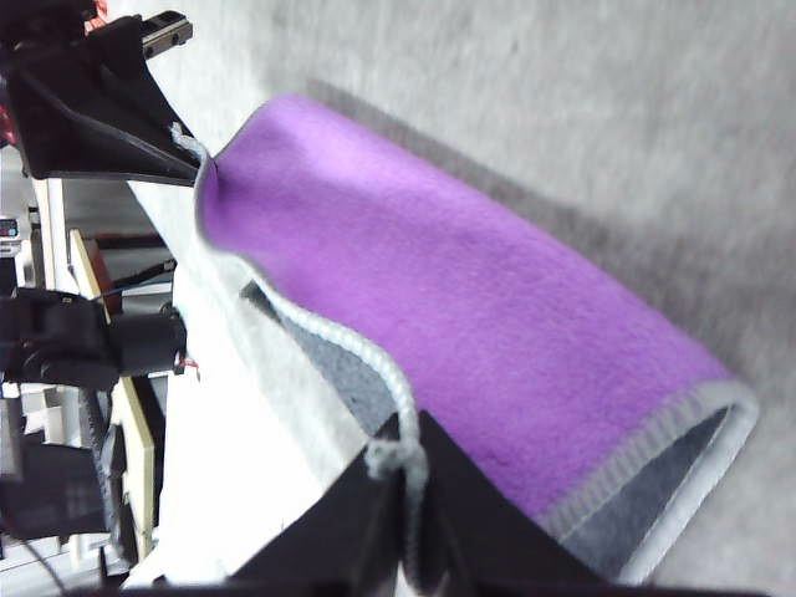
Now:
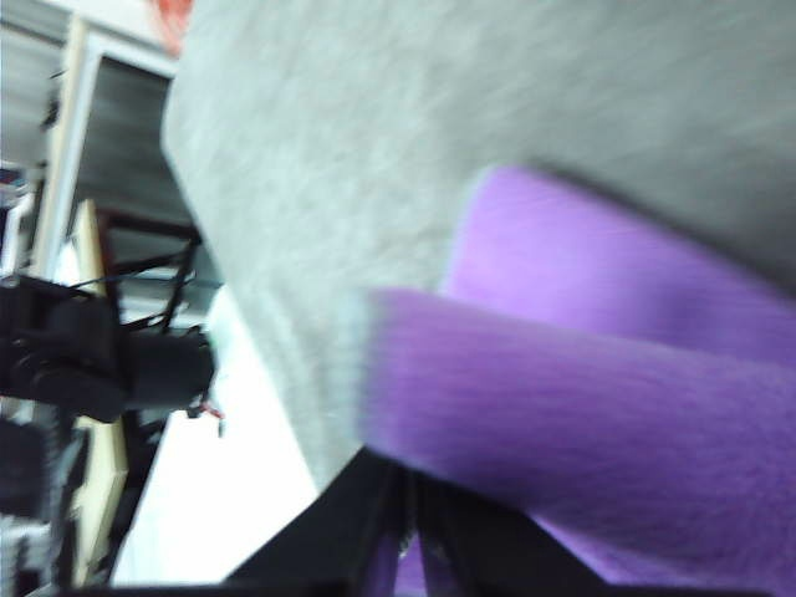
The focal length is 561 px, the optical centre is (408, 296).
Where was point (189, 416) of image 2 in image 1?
[176, 373]
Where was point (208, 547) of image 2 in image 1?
[210, 466]
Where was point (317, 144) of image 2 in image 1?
[206, 131]
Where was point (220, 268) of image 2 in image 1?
[172, 250]
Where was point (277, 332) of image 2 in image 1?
[214, 285]
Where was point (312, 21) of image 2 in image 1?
hidden
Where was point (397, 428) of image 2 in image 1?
moved
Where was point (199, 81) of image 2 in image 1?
hidden
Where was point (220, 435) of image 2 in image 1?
[199, 380]
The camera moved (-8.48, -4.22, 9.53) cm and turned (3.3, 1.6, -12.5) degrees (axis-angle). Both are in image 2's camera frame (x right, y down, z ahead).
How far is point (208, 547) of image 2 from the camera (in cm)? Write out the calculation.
Match in image 1: (210, 466)
Lens distortion: small
With the camera's turn undone = (210, 466) rotated by (-3.3, -1.6, 12.5) degrees = (152, 453)
Parallax in y = 453 - 547 = -94 px
Pixels from centre = 453 - 296 = 157 px
Depth = (focal length × move down - pixels from centre × move ahead) / parallax = (561 × (-4.22) - 157 × 9.53) / (-94) = (-2367.42 - 1496.21) / (-94) = -3863.63 / (-94) = 41.1 cm
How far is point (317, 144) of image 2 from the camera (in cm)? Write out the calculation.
Match in image 1: (206, 131)
Lens distortion: small
With the camera's turn undone = (206, 131) rotated by (-3.3, -1.6, 12.5) degrees = (229, 123)
Parallax in x = 229 - 317 = -88 px
Pixels from centre = 229 - 408 = -179 px
Depth = (focal length × move right - pixels from centre × move ahead) / parallax = (561 × (-8.48) - (-179) × 9.53) / (-88) = (-4757.28 - (-1705.87)) / (-88) = -3051.41 / (-88) = 34.7 cm
